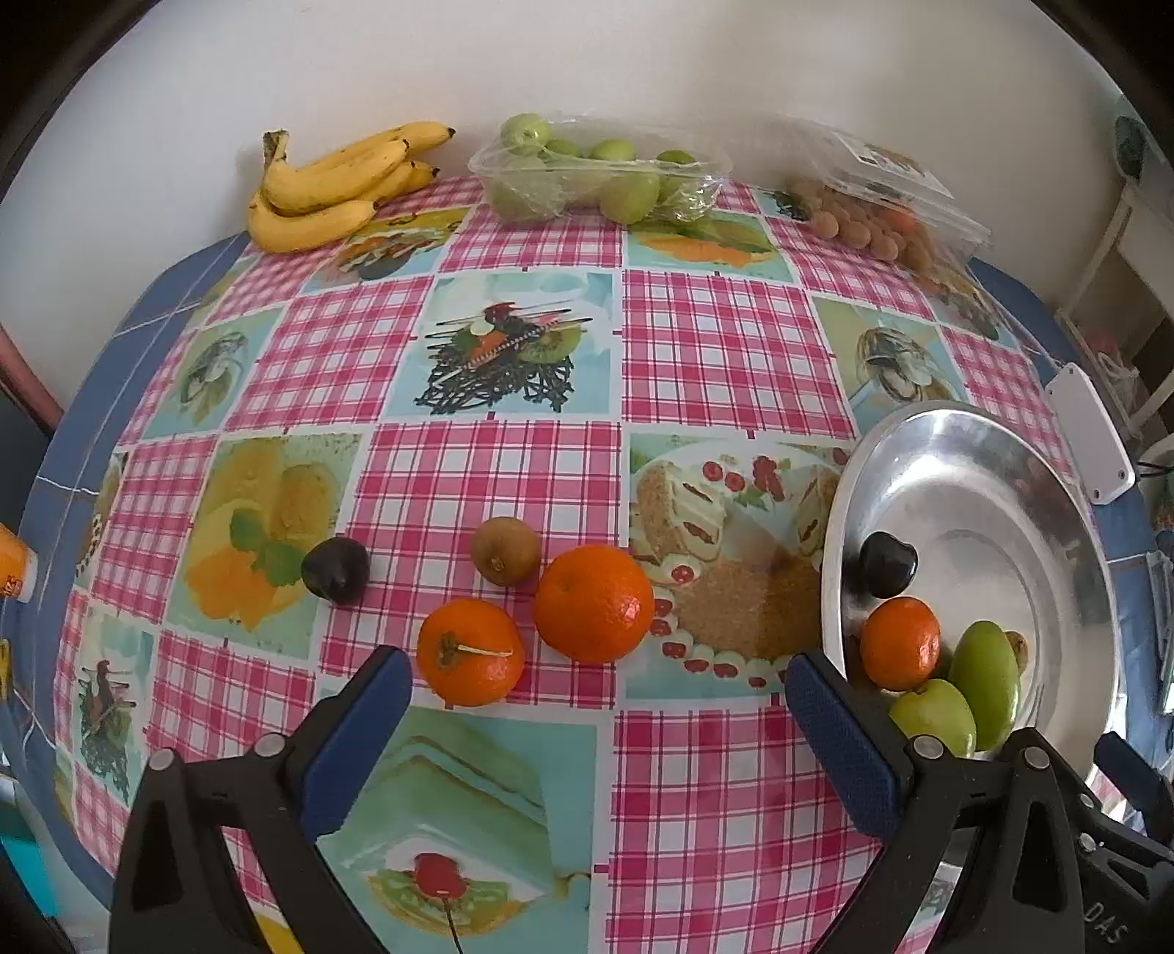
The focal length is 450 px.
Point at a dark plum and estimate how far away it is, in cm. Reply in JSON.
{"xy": [336, 569], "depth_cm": 15.4}
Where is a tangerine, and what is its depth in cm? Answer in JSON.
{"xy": [470, 652], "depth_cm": 12.9}
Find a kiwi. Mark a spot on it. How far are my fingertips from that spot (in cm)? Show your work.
Where the fingertips would meet: pixel (594, 633), depth ≈ 13.1 cm
Kiwi: pixel (505, 551), depth ≈ 15.6 cm
Forward = object depth - fingertip depth = 15.6 - 13.1 = 2.5 cm
Right of the fingertips ≈ -3.1 cm
Down from the fingertips ≈ -2.2 cm
Straight-line distance = √(forward² + right² + down²) = √(2.5² + (-3.1)² + (-2.2)²) = 4.5 cm
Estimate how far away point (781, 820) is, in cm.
13.1
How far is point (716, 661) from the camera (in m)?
0.160
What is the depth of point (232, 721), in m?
0.141
